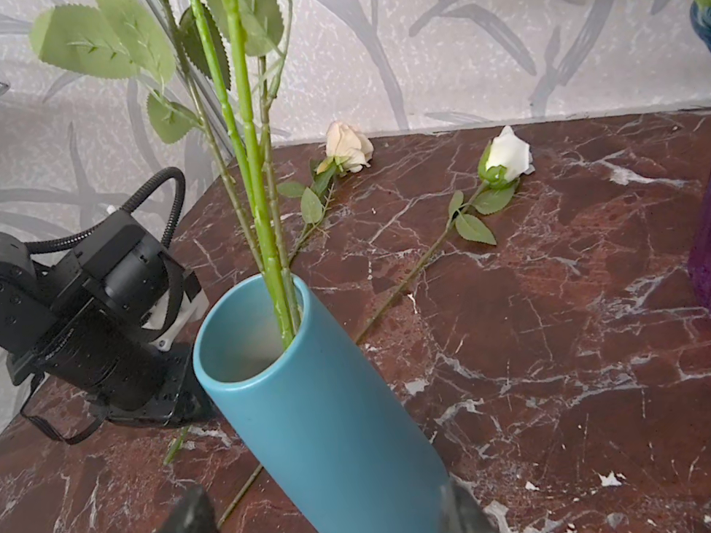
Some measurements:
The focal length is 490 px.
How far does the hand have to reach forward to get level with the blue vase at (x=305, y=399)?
4.6 in from the fingertips.

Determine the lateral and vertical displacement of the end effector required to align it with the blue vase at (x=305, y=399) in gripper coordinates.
It's 0.2 in to the left and 3.6 in down.

